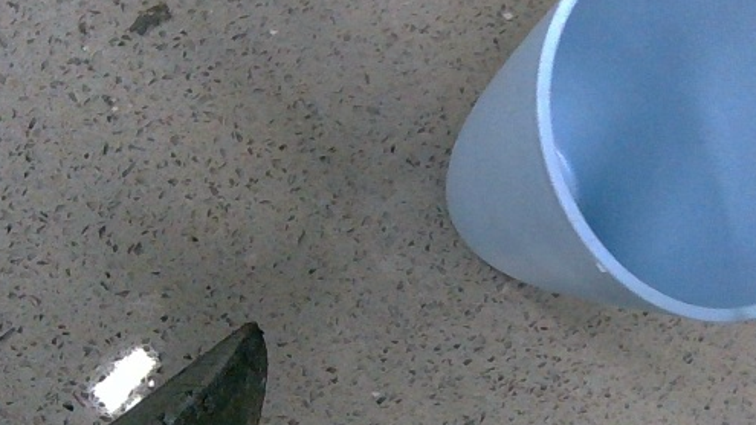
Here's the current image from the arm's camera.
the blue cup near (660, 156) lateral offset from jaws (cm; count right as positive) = 5.3
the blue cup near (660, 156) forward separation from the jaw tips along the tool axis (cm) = 9.8
